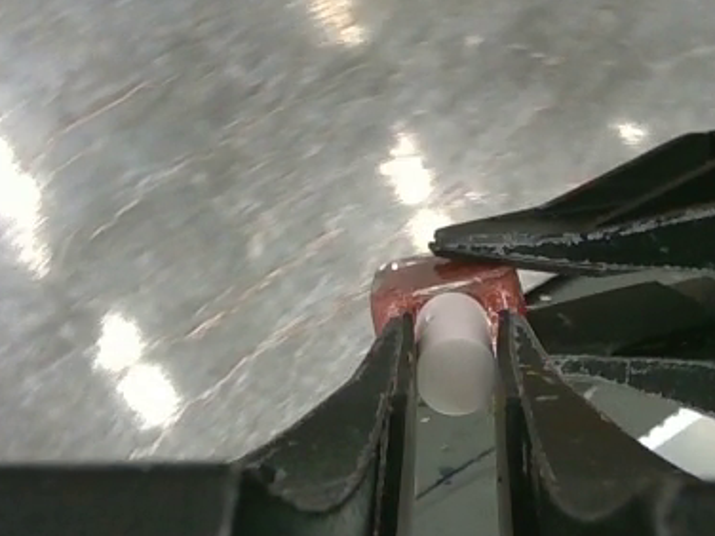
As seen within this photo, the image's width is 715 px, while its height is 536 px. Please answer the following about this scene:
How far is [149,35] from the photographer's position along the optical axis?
0.281 meters

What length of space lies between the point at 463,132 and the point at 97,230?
15.4 cm

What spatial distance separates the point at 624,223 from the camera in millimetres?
154

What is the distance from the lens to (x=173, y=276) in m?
0.310

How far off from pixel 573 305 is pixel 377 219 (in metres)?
0.153

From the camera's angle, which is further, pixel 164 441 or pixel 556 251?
pixel 164 441

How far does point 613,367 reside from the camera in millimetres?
160

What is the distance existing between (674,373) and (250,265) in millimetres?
201

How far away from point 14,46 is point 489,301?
0.197m

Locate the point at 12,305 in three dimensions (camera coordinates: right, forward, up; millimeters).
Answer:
(-126, 296, -13)

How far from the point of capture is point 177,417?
329mm

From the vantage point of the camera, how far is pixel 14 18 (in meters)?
0.268

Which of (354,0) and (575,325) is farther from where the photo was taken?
(354,0)

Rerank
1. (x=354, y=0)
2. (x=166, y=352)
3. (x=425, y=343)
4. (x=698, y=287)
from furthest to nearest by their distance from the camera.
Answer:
(x=166, y=352)
(x=354, y=0)
(x=698, y=287)
(x=425, y=343)

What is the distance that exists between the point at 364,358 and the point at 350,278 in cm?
21.5

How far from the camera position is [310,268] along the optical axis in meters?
0.326

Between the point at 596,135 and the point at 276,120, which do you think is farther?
the point at 596,135

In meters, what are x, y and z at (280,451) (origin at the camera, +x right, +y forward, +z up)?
(-0.008, 0.087, -0.021)

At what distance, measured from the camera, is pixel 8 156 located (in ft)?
0.920

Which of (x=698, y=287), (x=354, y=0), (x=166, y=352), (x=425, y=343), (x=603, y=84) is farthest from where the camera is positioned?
(x=603, y=84)

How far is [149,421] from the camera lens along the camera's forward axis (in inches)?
12.82

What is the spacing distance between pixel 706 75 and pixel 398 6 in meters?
0.171

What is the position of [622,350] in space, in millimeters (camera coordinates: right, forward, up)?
(59, 160, -19)
